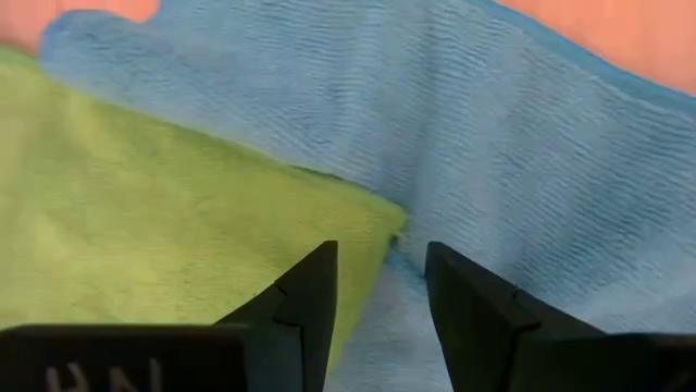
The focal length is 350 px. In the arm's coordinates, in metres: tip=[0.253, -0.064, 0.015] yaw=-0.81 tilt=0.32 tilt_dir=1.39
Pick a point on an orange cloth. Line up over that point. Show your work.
Orange cloth: at (638, 32)
Going straight down, the gripper lands at: (384, 258)
Offset right in the image ≈ 0.076 m
Offset up in the image ≈ 0.070 m
Image right, in the arm's axes = (cos(yaw), sin(yaw)) = (cos(-0.81), sin(-0.81)) = (0.689, -0.724)
Image up, in the arm's axes = (-sin(yaw), cos(yaw)) = (0.724, 0.689)
Move = offset right × image right + offset up × image up = 0.076 × (0.689, -0.724) + 0.070 × (0.724, 0.689) = (0.103, -0.007) m
New position = tip + move = (0.253, -0.064) + (0.103, -0.007) = (0.356, -0.071) m
Distance to move = √(0.103² + (-0.007)²) = 0.103 m
Lined up to begin with (within 0.02 m)? 0.103 ≥ 0.02, so no
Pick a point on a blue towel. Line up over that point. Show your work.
Blue towel: at (426, 98)
Going straight down, the gripper lands at: (384, 258)
Offset right in the image ≈ 0.013 m
Offset up in the image ≈ 0.051 m
Image right, in the arm's axes = (cos(yaw), sin(yaw)) = (cos(-0.81), sin(-0.81)) = (0.689, -0.724)
Image up, in the arm's axes = (-sin(yaw), cos(yaw)) = (0.724, 0.689)
Move = offset right × image right + offset up × image up = 0.013 × (0.689, -0.724) + 0.051 × (0.724, 0.689) = (0.046, 0.026) m
New position = tip + move = (0.253, -0.064) + (0.046, 0.026) = (0.299, -0.038) m
Distance to move = √(0.046² + 0.026²) = 0.053 m
Lined up to begin with (within 0.02 m)? 0.053 ≥ 0.02, so no
